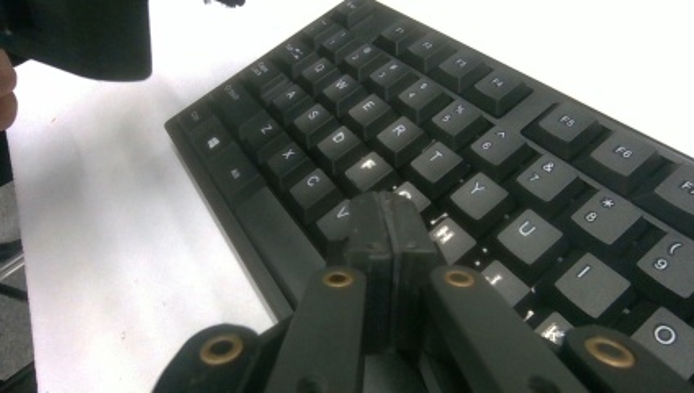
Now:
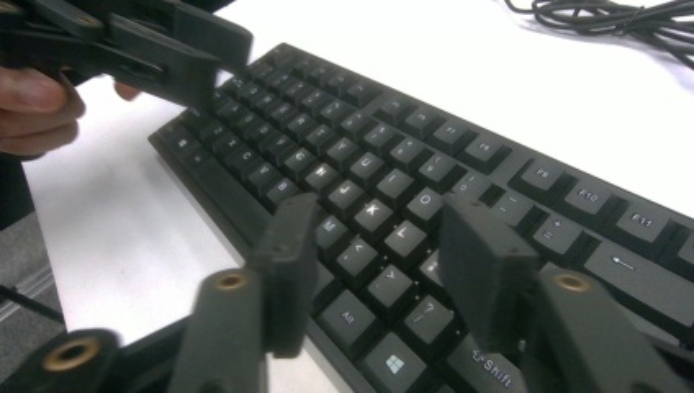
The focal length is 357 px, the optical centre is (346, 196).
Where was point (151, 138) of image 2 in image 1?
[169, 125]
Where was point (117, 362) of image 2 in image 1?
on the gripper
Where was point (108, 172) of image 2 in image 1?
[109, 166]
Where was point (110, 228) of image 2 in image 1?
[107, 258]
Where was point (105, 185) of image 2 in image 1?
[104, 187]
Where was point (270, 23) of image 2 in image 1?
out of view
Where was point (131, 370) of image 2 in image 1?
on the gripper
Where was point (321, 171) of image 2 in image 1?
[447, 234]
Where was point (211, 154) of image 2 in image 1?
[257, 169]
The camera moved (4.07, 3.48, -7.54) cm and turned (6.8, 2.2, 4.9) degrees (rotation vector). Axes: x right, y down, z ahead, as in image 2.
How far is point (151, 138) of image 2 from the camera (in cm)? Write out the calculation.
In image 1: (169, 125)
Lens distortion: small
With the camera's turn undone = (169, 125) rotated by (-6.8, -2.2, -4.9) degrees = (151, 183)
Shift in y = 183 - 138 = 45 px
Pixels from centre = 183 - 196 = -13 px
Depth = (focal length * move down - pixels from centre * move ahead) / shift = (357 * 3.48 - (-13) * (-7.54)) / 45 = (1242.36 - 98.02) / 45 = 1144.34 / 45 = 25.4 cm
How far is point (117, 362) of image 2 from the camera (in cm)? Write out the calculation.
In image 1: it moves with the camera, so can't triangulate
Estimated depth: about 5.6 cm
